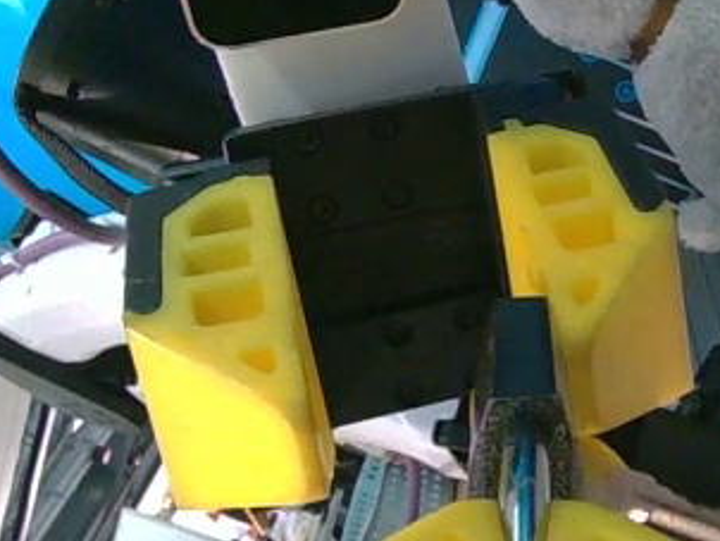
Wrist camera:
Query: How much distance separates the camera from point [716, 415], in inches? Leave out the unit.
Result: 20.0
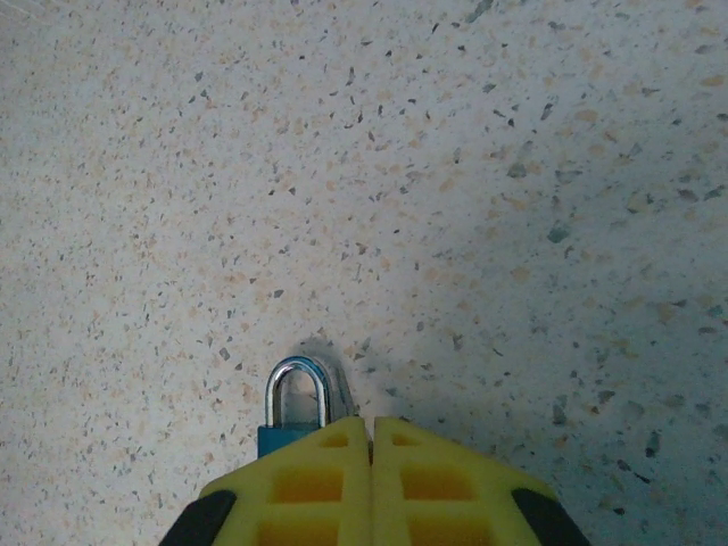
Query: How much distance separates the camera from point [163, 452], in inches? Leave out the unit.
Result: 5.9
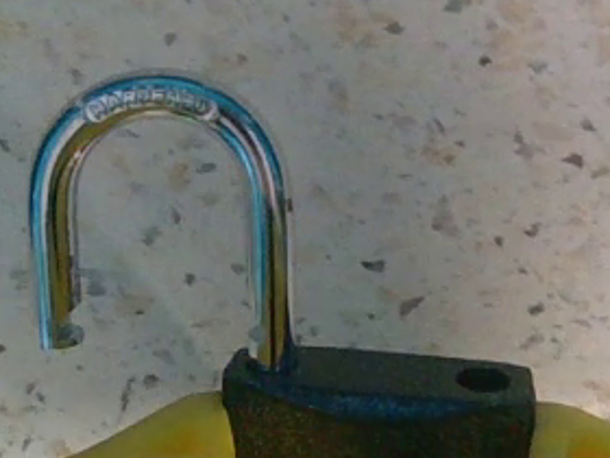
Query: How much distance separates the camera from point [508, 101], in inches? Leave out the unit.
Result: 4.4
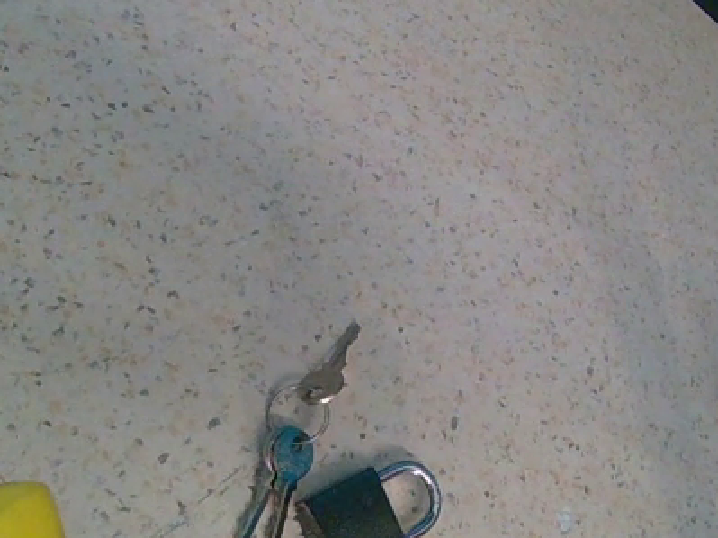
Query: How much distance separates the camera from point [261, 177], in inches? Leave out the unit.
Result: 10.6
